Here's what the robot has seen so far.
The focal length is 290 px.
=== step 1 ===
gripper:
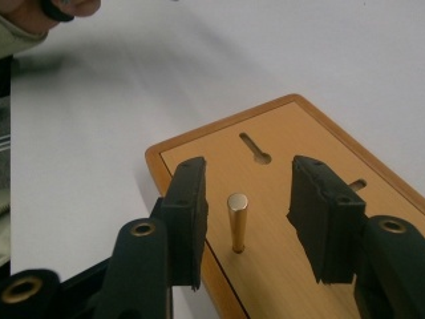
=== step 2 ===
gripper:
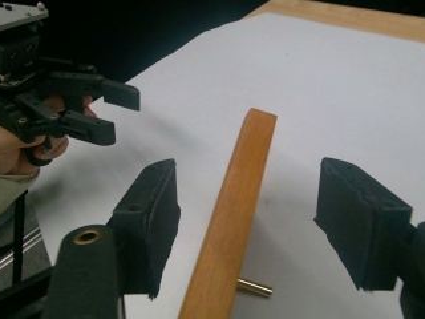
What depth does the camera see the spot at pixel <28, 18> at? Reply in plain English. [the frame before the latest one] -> It's about 255 mm away.
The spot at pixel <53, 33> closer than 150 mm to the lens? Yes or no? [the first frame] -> no
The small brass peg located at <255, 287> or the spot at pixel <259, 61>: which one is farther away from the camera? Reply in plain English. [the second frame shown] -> The spot at pixel <259, 61>, it's more distant.
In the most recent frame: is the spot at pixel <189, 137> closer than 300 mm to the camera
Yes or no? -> no
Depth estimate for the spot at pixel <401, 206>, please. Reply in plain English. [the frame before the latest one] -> About 162 mm from the camera.
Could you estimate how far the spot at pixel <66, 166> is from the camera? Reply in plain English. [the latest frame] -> Approximately 407 mm.
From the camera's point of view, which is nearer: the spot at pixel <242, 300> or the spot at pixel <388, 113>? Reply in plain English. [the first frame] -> The spot at pixel <242, 300> is closer.
